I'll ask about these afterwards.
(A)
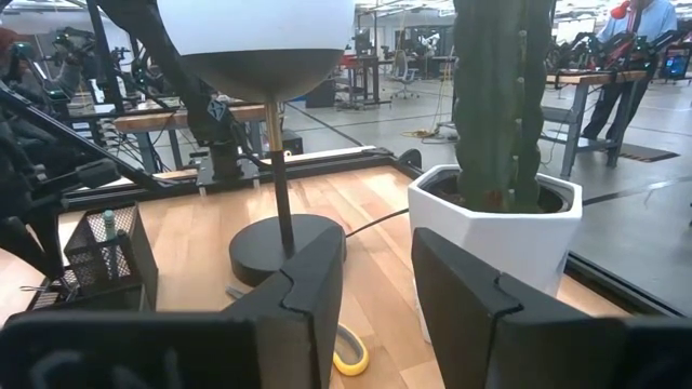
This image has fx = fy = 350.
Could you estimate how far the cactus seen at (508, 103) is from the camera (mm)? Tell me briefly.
Depth: 256 mm.
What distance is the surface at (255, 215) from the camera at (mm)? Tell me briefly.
That's 606 mm.
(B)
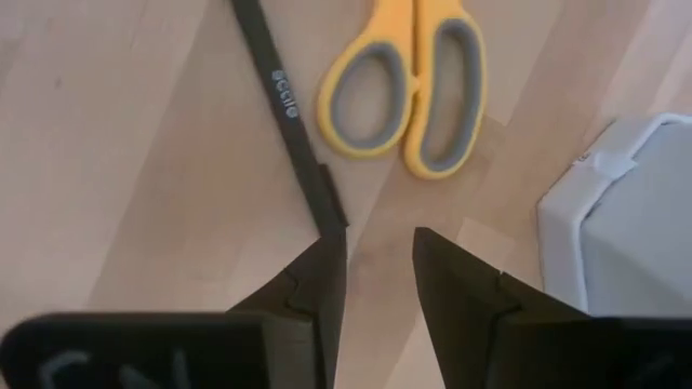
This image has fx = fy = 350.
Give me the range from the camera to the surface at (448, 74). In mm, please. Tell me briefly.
I'd estimate 157 mm.
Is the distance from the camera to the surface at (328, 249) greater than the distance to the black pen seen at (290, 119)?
no
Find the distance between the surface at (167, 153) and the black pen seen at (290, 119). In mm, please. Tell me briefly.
It comes to 49 mm.
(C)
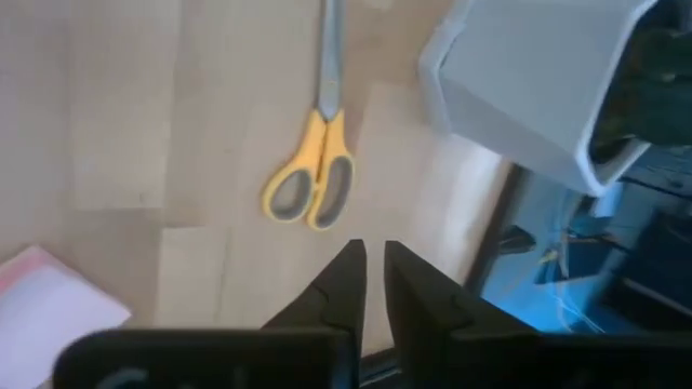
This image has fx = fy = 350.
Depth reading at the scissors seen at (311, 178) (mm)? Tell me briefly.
Looks like 278 mm.
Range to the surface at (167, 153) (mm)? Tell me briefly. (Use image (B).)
Somewhere near 132 mm.
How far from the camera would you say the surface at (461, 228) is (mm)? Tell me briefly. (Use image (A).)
Close to 256 mm.
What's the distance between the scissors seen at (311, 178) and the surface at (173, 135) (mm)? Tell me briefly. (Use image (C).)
About 105 mm, straight-line.
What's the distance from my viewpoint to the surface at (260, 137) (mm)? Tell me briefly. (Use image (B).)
141 mm or so.
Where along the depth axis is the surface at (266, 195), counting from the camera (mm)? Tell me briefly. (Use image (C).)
The depth is 263 mm.
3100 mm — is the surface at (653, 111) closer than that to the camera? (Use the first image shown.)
no
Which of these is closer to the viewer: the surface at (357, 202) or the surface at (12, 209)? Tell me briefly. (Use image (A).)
The surface at (12, 209) is closer.
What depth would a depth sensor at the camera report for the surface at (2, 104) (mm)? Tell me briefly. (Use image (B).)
The camera is 116 mm from the surface at (2, 104).
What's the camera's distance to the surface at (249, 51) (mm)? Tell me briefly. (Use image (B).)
About 134 mm from the camera.
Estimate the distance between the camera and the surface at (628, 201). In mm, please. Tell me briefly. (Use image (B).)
Roughly 158 mm from the viewpoint.
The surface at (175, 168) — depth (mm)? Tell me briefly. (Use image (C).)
The depth is 220 mm.
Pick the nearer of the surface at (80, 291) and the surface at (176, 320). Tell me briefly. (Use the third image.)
The surface at (80, 291) sits closer.
